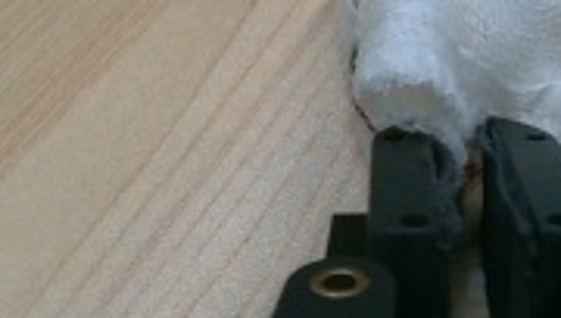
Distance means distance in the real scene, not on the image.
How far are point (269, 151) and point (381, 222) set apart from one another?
2.01 inches

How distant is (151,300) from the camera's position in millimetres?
117

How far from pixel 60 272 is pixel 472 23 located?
0.261 ft

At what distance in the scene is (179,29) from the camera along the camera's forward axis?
5.66 inches

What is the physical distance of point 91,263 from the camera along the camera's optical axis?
0.122 meters

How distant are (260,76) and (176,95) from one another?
0.016 meters

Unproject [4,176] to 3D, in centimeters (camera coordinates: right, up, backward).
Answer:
(-4.8, -0.3, -13.4)

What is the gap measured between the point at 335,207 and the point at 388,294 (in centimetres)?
5.0

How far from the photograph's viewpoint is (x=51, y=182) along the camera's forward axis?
5.19 inches

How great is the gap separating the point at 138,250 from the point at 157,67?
3.8 centimetres

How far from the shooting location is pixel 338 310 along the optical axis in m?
0.068

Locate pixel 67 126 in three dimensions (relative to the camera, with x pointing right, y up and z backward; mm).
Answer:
(-39, 6, -137)

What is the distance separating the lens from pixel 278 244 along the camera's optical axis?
0.117 meters

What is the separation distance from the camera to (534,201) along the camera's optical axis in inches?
2.97

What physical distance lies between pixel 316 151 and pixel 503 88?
0.125 feet

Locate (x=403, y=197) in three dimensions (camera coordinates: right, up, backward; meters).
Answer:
(0.015, -0.005, -0.082)

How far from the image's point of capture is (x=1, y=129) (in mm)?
139

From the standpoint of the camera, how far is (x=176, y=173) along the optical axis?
0.128 meters
